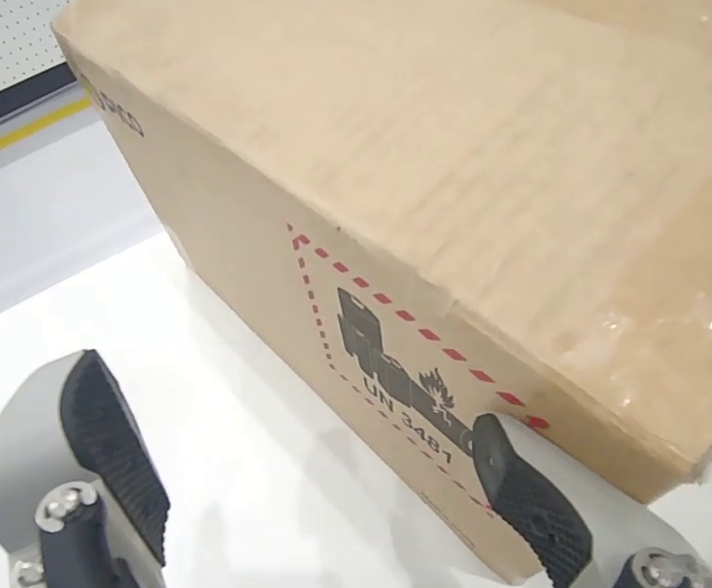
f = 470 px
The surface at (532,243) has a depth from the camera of 10 cm.
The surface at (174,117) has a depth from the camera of 16 cm.
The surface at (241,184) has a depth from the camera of 15 cm.
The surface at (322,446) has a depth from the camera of 25 cm.
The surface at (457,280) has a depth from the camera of 10 cm.
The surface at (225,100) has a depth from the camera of 15 cm.
